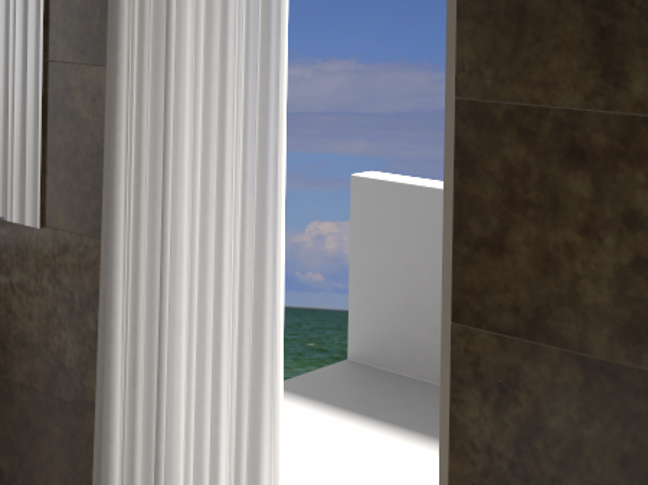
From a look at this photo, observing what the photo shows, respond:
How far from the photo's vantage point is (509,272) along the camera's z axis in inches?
77.6

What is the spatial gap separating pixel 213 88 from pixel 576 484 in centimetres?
90

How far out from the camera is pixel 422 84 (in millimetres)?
16506

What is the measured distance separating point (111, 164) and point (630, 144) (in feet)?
3.55

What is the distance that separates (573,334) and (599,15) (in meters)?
0.47

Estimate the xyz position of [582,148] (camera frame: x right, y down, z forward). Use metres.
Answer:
(0.38, -0.14, 1.85)

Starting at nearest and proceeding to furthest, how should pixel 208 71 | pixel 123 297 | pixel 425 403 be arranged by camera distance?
pixel 208 71, pixel 123 297, pixel 425 403

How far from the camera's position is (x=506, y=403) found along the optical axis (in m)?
2.01

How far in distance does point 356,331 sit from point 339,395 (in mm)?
467

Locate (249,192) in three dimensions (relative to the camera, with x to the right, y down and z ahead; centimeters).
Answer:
(-13, -9, 226)

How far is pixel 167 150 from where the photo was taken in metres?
2.37

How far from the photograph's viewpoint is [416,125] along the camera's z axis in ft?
54.6

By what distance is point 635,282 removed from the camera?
72.4 inches

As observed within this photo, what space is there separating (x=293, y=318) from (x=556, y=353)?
15442 mm

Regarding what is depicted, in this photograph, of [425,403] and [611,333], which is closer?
[611,333]

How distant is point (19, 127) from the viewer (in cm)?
271

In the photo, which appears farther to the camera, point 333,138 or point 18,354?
point 333,138

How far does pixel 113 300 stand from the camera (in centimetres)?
252

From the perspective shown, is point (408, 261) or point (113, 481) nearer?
point (113, 481)

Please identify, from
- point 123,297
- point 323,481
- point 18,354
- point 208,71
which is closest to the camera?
point 208,71

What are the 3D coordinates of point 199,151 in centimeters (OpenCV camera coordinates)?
(-23, -17, 234)

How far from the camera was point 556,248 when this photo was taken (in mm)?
1910

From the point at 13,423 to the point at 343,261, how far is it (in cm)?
1428
